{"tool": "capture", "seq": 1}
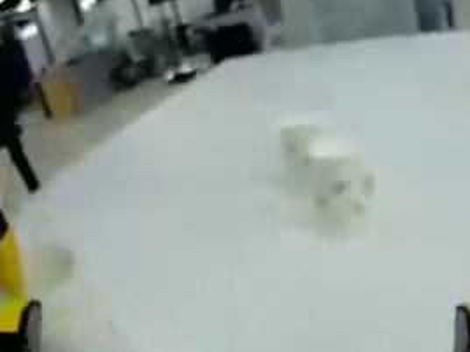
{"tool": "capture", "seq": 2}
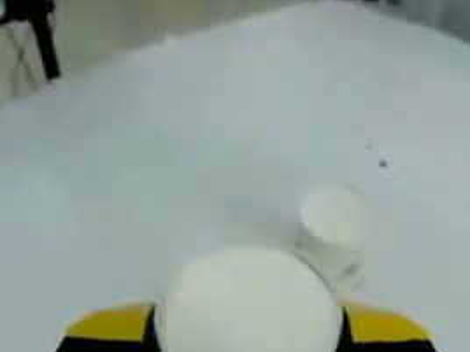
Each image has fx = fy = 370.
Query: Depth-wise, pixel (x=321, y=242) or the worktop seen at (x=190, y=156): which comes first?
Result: pixel (x=321, y=242)
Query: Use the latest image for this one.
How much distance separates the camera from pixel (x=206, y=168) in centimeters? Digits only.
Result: 39.9
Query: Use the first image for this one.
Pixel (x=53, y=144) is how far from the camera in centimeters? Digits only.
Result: 406.9
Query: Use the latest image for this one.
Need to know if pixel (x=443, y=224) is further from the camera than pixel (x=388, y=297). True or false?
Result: true
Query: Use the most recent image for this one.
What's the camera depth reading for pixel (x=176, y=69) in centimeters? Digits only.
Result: 60.2
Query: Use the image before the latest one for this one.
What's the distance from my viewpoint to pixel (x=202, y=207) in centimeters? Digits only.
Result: 45.9
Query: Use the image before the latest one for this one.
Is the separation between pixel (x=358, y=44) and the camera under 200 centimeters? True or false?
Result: true
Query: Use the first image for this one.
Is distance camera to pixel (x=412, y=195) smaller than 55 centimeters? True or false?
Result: true
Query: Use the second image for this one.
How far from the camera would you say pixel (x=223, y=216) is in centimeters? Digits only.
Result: 34.6
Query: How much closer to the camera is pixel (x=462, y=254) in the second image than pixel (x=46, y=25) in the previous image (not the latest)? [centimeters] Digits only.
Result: 467.4
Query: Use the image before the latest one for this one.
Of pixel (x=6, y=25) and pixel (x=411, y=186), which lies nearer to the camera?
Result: pixel (x=411, y=186)
